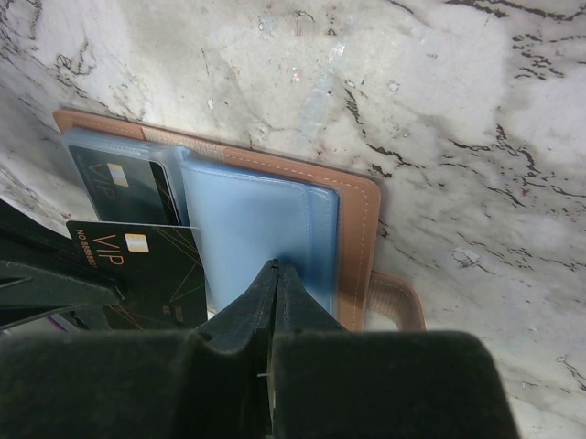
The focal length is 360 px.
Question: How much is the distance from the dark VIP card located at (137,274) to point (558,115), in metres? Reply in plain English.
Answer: Looks like 0.17 meters.

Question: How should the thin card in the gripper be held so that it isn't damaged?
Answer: Gently by the edge, without bending

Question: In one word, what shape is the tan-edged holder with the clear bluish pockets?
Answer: Rectangular

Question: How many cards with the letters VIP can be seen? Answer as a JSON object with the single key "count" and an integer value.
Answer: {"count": 2}

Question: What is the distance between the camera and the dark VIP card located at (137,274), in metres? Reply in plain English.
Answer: 0.17 meters or so.

